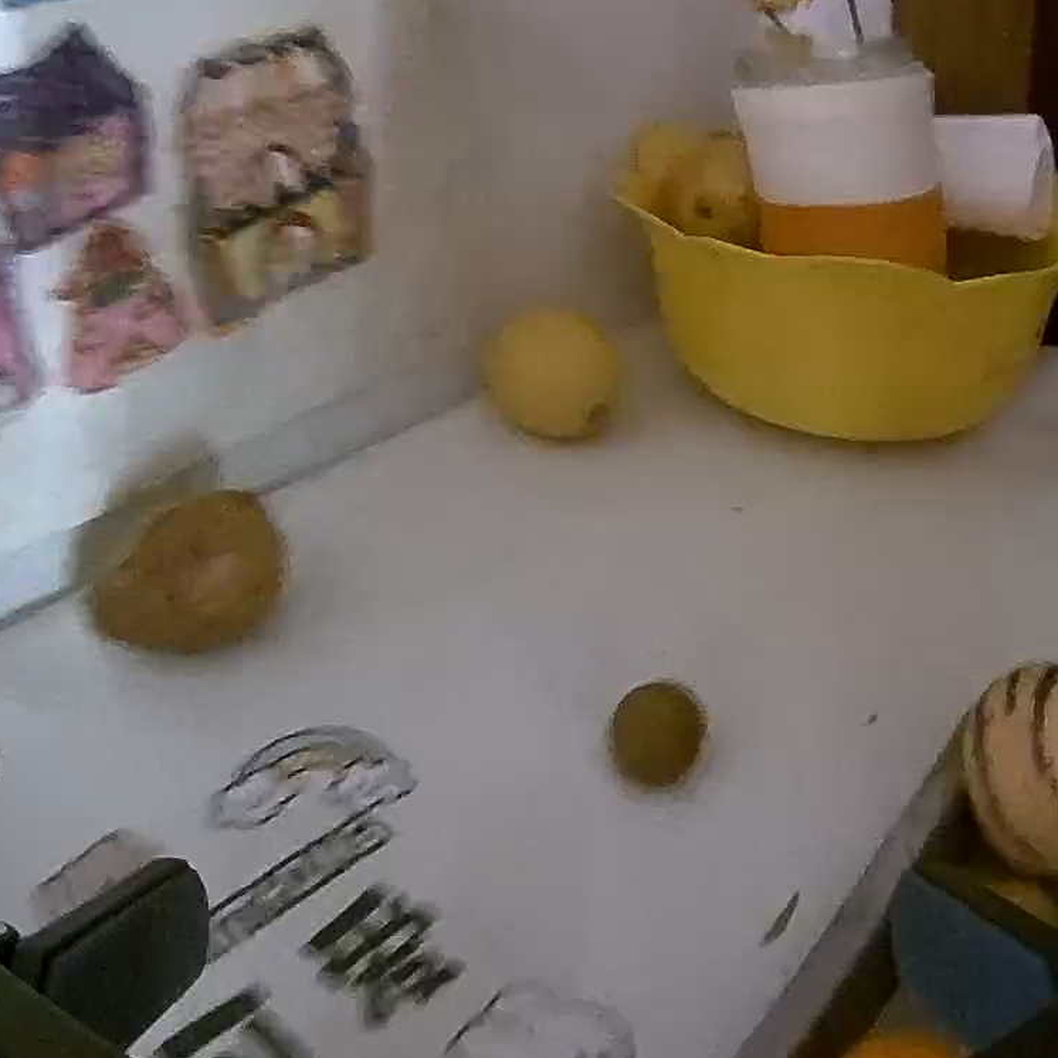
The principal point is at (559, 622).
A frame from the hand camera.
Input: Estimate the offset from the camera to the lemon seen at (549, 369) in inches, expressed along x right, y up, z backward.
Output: (0.0, 4.0, -16.8)
